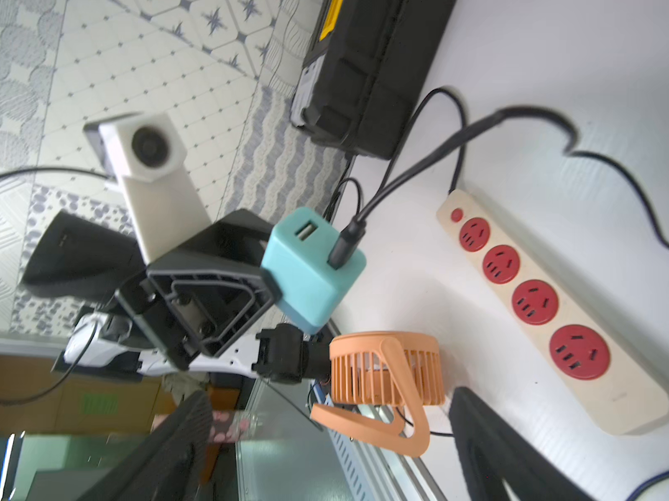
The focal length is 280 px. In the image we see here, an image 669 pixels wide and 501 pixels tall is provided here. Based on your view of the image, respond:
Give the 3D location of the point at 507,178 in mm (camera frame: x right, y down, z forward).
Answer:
(203, -80, 333)

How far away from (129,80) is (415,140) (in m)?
0.573

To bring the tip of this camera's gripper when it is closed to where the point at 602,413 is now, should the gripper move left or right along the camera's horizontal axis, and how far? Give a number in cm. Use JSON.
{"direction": "right", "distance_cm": 18.5}

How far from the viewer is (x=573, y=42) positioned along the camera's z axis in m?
0.302

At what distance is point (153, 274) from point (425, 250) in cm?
35.3

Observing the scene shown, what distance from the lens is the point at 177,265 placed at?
151 millimetres

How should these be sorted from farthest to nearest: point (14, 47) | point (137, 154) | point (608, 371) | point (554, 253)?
point (14, 47), point (554, 253), point (608, 371), point (137, 154)

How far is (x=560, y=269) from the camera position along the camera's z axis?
26.3 centimetres

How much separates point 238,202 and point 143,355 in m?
0.383

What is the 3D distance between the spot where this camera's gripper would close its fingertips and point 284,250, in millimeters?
64

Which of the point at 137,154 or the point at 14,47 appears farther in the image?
the point at 14,47

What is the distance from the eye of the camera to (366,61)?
1.464ft

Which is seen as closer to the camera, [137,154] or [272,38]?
[137,154]

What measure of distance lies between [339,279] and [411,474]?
0.336 m

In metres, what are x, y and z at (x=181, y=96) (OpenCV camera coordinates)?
(-0.328, -0.308, 0.590)

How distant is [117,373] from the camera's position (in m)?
0.433

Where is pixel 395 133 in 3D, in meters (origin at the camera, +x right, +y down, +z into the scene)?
(0.111, -0.199, 0.512)

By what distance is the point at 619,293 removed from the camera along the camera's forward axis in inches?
8.87

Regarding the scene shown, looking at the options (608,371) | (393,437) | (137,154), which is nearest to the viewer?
(137,154)

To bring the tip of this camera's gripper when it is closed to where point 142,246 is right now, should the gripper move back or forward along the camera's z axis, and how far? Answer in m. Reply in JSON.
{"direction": "forward", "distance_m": 0.068}

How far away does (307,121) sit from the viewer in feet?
1.563

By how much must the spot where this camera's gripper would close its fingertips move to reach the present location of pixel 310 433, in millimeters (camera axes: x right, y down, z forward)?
(-45, 287, 460)

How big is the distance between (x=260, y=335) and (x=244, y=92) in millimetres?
504

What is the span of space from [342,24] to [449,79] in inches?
7.42

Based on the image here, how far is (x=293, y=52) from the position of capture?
645 millimetres

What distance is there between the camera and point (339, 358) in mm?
320

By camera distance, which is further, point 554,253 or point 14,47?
point 14,47
